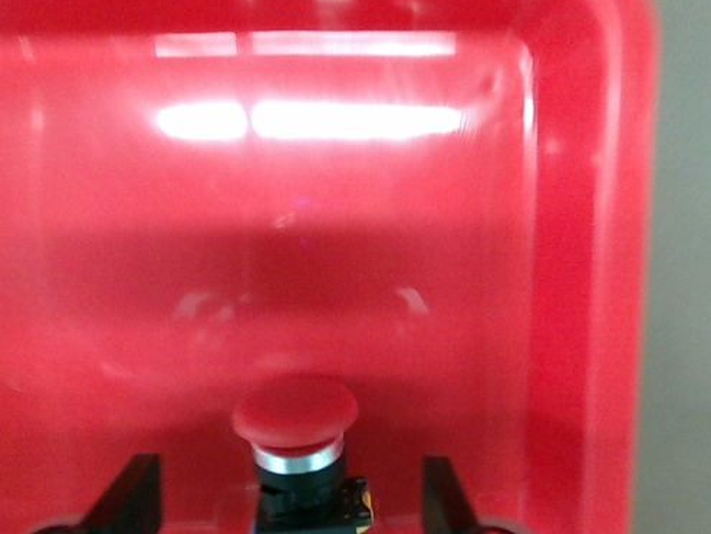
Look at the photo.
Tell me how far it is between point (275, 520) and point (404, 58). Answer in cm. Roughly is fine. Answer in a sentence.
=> The segment joining point (275, 520) and point (404, 58) has a length of 15 cm.
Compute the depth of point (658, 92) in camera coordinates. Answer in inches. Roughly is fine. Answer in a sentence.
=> The distance from the camera to point (658, 92) is 7 in.
